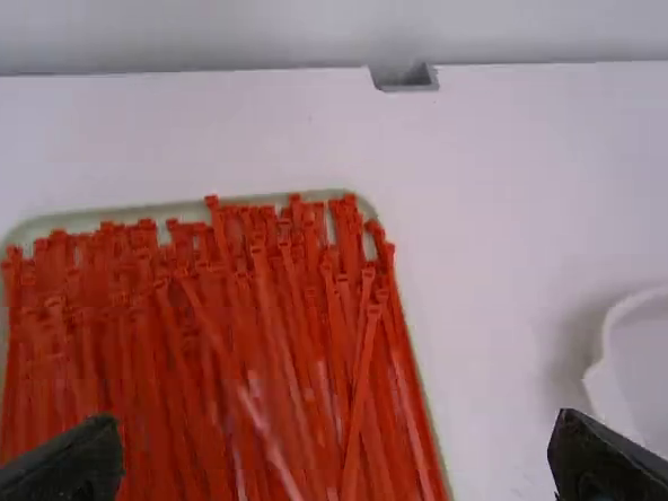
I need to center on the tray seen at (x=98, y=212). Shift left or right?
left

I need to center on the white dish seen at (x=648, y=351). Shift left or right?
right

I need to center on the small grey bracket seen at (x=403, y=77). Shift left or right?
right

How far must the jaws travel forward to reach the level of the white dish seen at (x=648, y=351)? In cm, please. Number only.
22.5

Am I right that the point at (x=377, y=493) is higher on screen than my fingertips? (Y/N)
N

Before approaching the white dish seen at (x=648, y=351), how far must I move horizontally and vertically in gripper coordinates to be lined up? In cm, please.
25.8 right; 14.2 down

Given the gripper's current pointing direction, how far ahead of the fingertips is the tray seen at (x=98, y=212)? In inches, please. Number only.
8.8

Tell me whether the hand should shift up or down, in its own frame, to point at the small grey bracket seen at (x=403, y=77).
up

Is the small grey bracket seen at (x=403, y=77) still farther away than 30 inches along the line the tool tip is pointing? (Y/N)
N

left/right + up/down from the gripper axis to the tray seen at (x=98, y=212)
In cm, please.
16.5 left; 2.2 down

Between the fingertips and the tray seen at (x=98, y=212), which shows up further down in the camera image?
the fingertips

